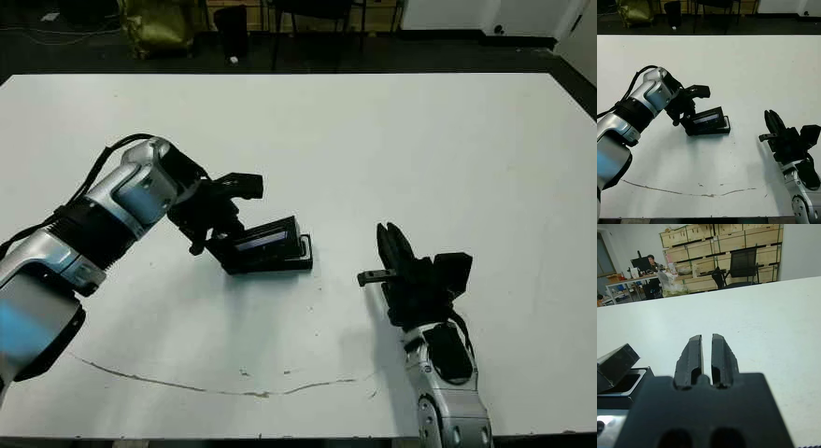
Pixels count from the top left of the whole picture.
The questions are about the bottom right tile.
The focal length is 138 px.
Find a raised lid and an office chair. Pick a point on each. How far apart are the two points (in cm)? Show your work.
Raised lid: pixel (597, 373), depth ≈ 14.2 cm
Office chair: pixel (742, 266), depth ≈ 207.0 cm
Gap across the image ≈ 135.1 cm
Depth gap = 207.0 - 14.2 = 192.8 cm
Straight-line distance = √(gap across the image² + depth gap²) = √(135.1² + 192.8²) = 235.4 cm
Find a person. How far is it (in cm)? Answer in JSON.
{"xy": [651, 259], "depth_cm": 319.9}
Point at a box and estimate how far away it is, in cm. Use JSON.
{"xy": [623, 385], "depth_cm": 16.9}
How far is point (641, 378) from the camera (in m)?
0.174
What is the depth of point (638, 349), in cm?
28.4
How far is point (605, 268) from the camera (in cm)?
397.8
